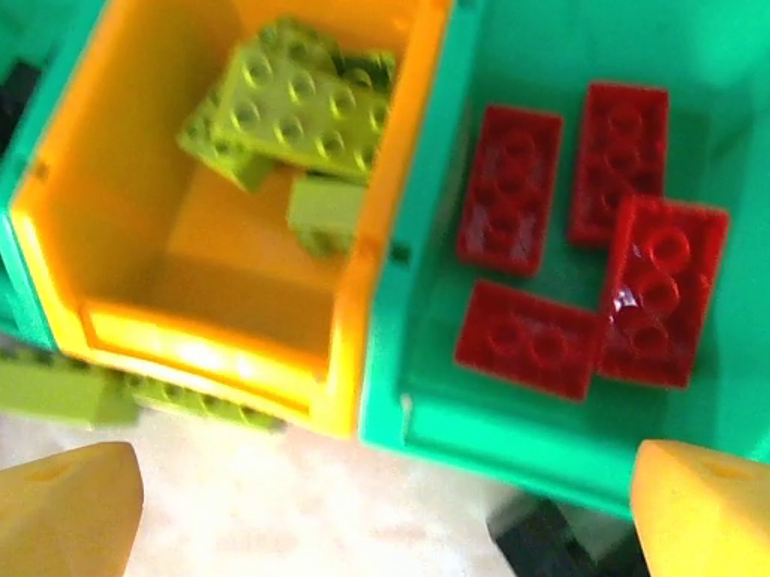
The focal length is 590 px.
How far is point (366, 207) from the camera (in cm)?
17.7
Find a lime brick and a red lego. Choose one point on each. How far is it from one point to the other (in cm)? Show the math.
Lime brick: at (32, 384), depth ≈ 22.5 cm
Red lego: at (501, 234), depth ≈ 22.7 cm
Offset across the image ≈ 19.0 cm
Depth offset = 22.7 − 22.5 = 0.2 cm
Distance = √(offset across the image² + depth offset²) = √(19.0² + 0.2²) = 19.0 cm
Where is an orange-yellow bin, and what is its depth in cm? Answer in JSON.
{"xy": [176, 276], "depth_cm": 25.8}
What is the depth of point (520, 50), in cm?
24.3
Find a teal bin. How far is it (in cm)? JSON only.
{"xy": [558, 11], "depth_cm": 21.9}
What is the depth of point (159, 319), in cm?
21.0
